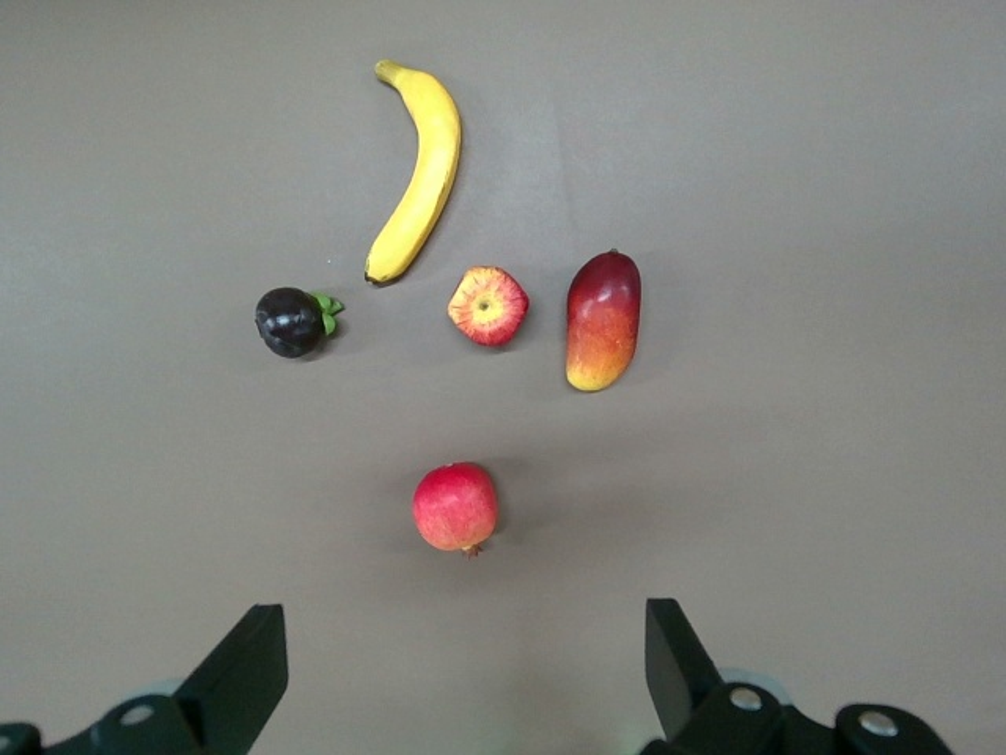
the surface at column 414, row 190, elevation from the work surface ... 2.2 centimeters
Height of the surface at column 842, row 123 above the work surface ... 0.0 centimeters
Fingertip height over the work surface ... 42.1 centimeters
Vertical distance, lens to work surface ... 57.2 centimeters
